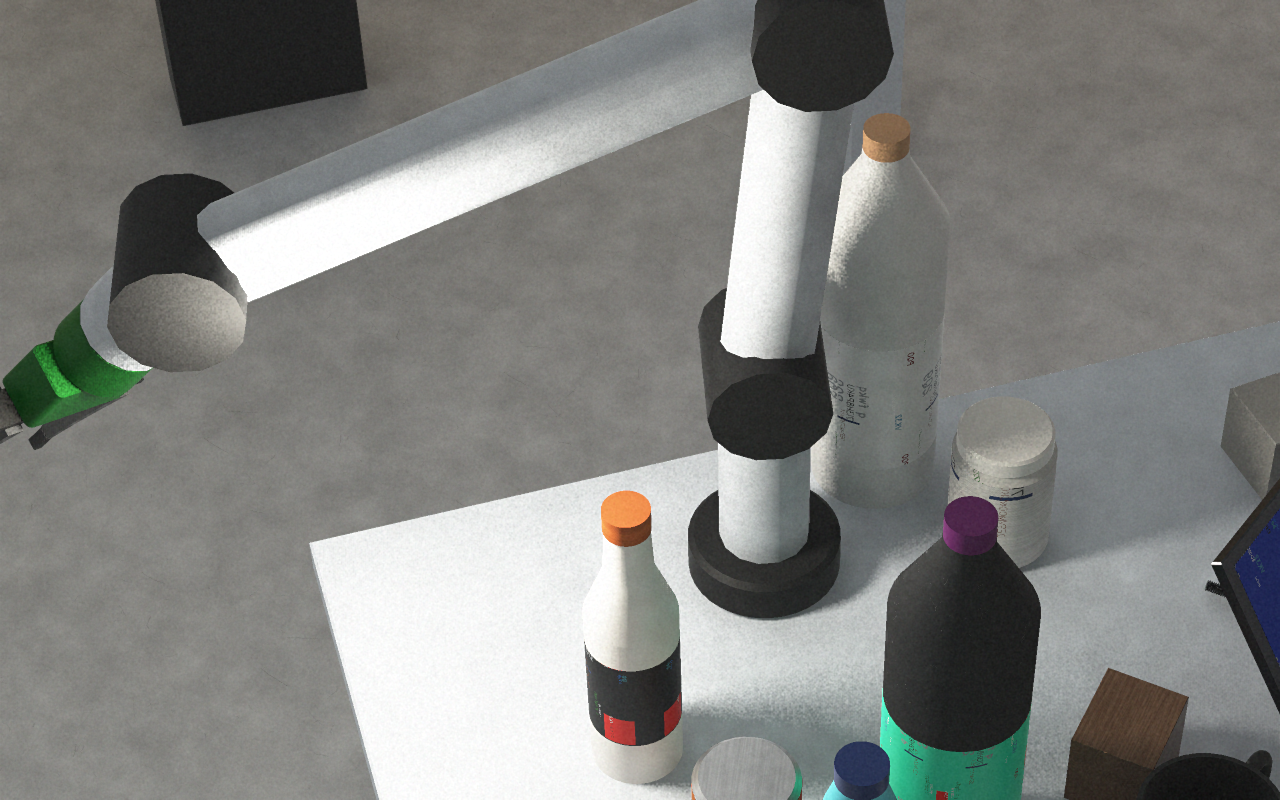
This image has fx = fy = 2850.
At what distance from the camera does the point at <762, 768> appear?
(A) 5.6 ft
(B) 8.1 ft
-> (A) 5.6 ft
What distance is the block at <1123, 738> from the camera at?
(A) 5.8 ft
(B) 12.1 ft
-> (A) 5.8 ft
What is the distance between the bottle at <960, 665> and the block at <1123, 738>, measured point to point?
(A) 0.7 ft
(B) 2.7 ft
(C) 1.4 ft
-> (A) 0.7 ft
